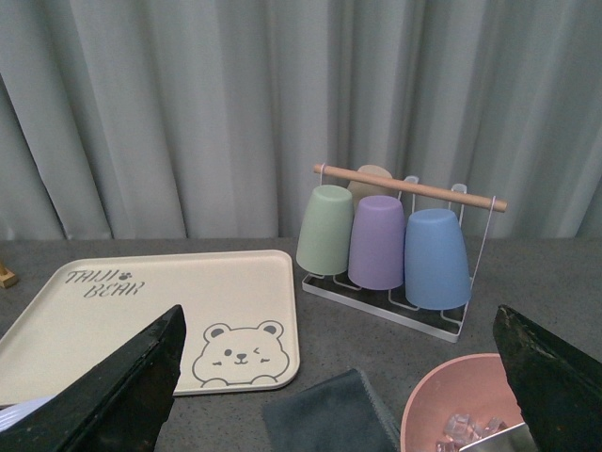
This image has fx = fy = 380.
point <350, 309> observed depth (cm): 52.9
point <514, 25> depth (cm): 55.6
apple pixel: not visible
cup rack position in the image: <408, 188>
